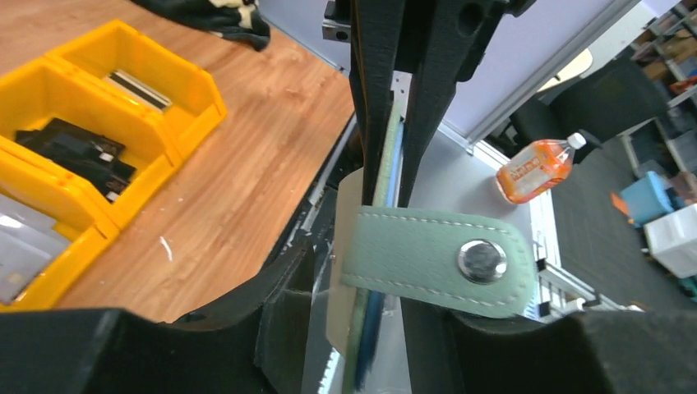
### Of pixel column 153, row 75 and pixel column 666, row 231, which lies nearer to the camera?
Pixel column 153, row 75

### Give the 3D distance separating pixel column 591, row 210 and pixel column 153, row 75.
336.5 cm

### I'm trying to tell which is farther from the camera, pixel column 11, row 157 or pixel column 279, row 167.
Pixel column 279, row 167

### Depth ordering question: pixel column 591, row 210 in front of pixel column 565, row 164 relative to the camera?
No

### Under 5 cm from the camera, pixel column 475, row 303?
No

